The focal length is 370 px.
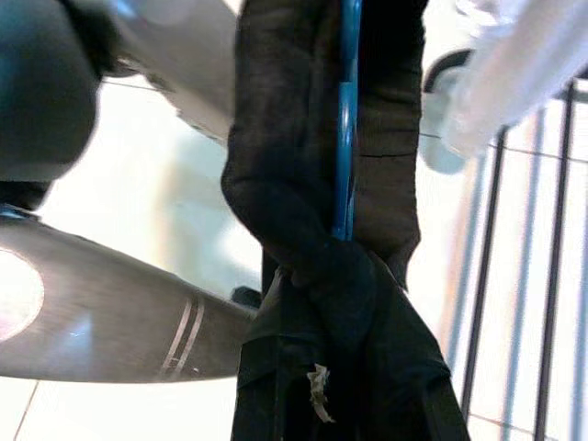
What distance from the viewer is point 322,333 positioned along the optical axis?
6.4cm

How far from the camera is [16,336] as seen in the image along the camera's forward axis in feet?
0.604

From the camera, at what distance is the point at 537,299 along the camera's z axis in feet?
2.248

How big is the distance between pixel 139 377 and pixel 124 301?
0.048m

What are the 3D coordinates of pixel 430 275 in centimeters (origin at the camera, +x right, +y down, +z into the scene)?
(27.2, 11.4, 73.8)

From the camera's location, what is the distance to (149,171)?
0.873m

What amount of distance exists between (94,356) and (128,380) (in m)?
0.028

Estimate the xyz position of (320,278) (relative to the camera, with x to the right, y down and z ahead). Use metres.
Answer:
(0.005, 0.011, 0.066)

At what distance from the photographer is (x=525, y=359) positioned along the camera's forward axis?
0.661m

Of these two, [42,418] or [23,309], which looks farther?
[42,418]

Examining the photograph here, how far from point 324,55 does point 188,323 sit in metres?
0.196

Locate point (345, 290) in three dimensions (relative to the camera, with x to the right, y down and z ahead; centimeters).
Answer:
(0.9, 1.3, 6.6)

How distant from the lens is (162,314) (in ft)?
0.738

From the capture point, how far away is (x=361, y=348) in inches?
2.60

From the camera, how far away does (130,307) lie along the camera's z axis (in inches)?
8.39

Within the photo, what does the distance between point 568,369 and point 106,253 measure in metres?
0.761

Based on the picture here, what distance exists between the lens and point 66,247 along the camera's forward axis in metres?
0.207

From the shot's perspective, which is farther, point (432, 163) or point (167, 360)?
point (432, 163)

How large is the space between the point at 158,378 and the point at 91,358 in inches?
1.70

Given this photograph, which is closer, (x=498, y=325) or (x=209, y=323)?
(x=209, y=323)
